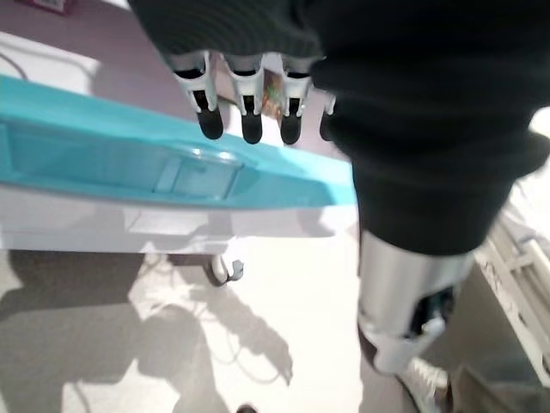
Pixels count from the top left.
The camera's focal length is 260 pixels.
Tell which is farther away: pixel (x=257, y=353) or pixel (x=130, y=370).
Pixel (x=257, y=353).

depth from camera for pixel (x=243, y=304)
735 mm.

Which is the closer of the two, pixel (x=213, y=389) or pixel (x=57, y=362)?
Pixel (x=57, y=362).

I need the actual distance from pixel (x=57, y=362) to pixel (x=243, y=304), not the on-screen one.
403 mm.

